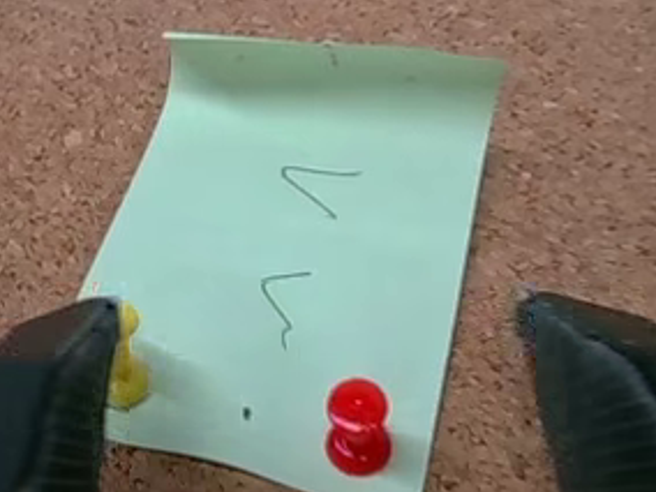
What's the range from the camera to the point at x=271, y=458? Use centimetres. Digits only.
=> 10.9
Depth to the yellow pushpin, please. Use centimetres. Digits only.
=> 11.2
Please verify whether the lens is less than 4.1 centimeters from the red pushpin.
=> No
